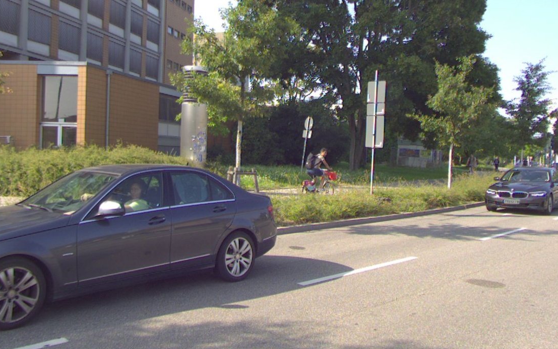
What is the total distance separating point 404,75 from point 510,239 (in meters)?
18.9

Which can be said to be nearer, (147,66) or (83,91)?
(83,91)

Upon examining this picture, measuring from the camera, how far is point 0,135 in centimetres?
2238

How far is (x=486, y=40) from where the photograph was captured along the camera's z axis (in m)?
30.3

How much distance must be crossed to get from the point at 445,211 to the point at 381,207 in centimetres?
285

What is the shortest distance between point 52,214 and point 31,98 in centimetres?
1991

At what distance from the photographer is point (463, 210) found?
16.7 metres

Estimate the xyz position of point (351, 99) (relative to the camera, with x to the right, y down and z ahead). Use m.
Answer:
(4.19, -4.23, 30.00)

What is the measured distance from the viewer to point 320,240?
959cm

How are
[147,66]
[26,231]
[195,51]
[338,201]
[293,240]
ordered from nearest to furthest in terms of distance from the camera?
[26,231] → [293,240] → [195,51] → [338,201] → [147,66]

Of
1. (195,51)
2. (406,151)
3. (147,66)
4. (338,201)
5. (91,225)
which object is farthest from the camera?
(147,66)

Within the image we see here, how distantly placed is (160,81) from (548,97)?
36.9 metres

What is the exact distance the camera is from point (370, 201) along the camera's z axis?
14.0m

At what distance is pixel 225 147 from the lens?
33625 mm

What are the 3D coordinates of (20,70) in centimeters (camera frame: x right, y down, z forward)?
(-1191, -459, 2211)

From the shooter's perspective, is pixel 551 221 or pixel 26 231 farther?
pixel 551 221

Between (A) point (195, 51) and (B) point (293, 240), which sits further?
(A) point (195, 51)

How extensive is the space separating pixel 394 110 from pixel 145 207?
2497cm

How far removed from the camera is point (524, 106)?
28405mm

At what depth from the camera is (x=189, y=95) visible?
34.2 ft

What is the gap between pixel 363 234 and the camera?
1054 centimetres

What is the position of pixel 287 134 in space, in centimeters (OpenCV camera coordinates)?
(69, -328, 4299)

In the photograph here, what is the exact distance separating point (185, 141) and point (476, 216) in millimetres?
9489
